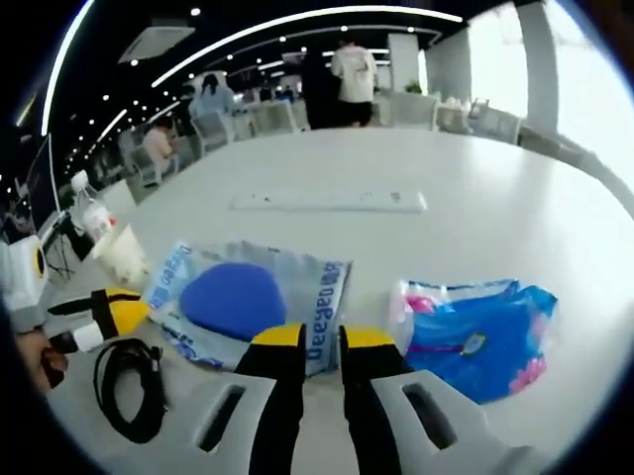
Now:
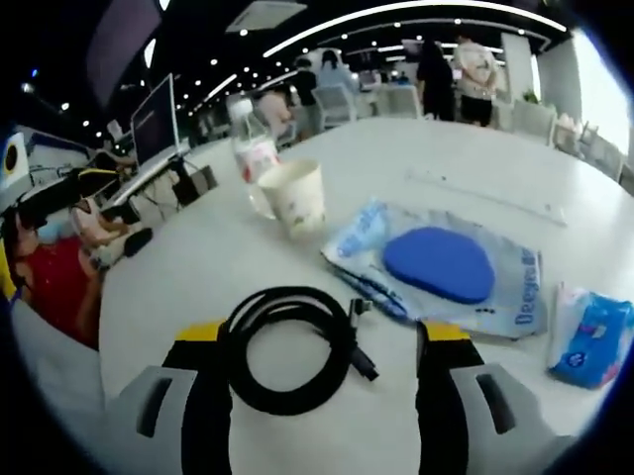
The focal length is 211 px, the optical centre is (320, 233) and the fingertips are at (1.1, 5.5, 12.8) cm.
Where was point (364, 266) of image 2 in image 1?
[164, 315]
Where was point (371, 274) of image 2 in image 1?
[169, 322]
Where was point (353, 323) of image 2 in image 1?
[153, 368]
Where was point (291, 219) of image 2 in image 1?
[118, 280]
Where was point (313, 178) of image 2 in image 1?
[125, 240]
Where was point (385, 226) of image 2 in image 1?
[189, 270]
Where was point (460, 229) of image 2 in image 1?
[255, 258]
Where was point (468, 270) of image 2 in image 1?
[252, 305]
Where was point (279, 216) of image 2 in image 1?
[112, 278]
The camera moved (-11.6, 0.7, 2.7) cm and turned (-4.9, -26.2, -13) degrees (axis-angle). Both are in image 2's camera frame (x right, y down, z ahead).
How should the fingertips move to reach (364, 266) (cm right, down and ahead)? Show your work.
Match in image 1: (164, 315)
Lens distortion: too large to triangulate
Estimated depth ≈ 18.2 cm
Right of the camera = (x - centre x) * depth / focal length = (364 - 320) * 18.2 / 211 = 3.8 cm
Down from the camera = (y - centre y) * depth / focal length = (266 - 233) * 18.2 / 211 = 2.8 cm
Offset = (right, down, depth) - fingertips = (3.8, 2.8, 18.2) - (1.1, 5.5, 12.8) = (2.7, -2.7, 5.4) cm
Would the fingertips close on that exact spot? no
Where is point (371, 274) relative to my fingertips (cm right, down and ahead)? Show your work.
Match in image 1: (169, 322)
Lens distortion: too large to triangulate
Estimated depth ≈ 17.2 cm
Right of the camera ≈ 4.3 cm
Down from the camera ≈ 3.4 cm
Offset = (right, down, depth) - fingertips = (4.3, 3.4, 17.2) - (1.1, 5.5, 12.8) = (3.2, -2.1, 4.4) cm
Would the fingertips close on that exact spot? no
